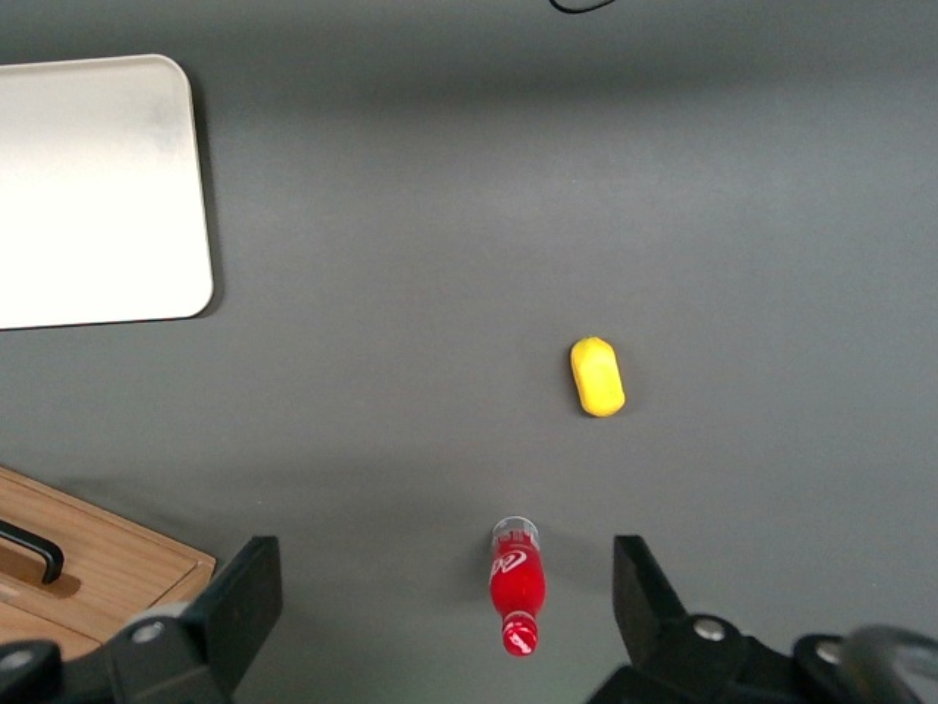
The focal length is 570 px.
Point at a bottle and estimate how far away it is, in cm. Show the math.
Position in the image: (516, 580)
Edges: (490, 586), (545, 586)
Size in the image = 545 − 490 = 55 px
True size ≈ 5.1 cm
Distance from the camera = focal length × true size ÷ size in the image = 570 × 5.1 ÷ 55 = 52.9 cm
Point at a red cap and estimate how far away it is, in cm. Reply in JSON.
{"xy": [519, 627], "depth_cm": 45.0}
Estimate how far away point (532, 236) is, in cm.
58.9
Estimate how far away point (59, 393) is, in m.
0.625
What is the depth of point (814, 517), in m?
0.617
